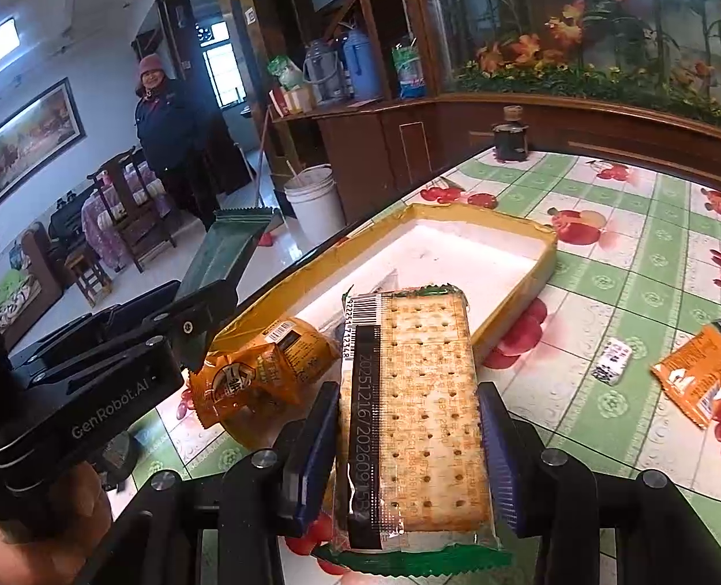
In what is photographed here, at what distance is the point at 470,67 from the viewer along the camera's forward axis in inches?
45.16

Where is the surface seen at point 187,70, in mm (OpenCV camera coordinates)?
(-1785, -2170, 2704)

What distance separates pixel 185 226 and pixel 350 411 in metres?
3.605

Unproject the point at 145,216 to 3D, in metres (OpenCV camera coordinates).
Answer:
(-1.923, -0.661, 2.676)

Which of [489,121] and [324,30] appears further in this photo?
[324,30]

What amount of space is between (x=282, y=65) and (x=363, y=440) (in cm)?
205.0

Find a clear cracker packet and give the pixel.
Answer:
(426, 410)

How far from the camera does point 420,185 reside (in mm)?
498

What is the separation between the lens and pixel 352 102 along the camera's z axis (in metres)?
1.514

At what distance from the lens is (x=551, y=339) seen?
244 mm

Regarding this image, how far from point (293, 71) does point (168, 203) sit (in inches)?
75.72

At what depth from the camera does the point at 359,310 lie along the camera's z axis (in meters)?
0.130

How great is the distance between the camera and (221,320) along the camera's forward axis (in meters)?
0.167

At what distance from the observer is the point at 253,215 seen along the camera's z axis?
195 millimetres

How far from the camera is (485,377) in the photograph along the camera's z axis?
23.8 cm

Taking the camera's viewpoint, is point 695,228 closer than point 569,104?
Yes

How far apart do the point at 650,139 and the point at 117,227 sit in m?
3.379

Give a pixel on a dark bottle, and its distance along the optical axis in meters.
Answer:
[510,135], 0.504 meters

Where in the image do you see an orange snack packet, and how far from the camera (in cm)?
(263, 363), 25.3 cm

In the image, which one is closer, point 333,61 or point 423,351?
point 423,351
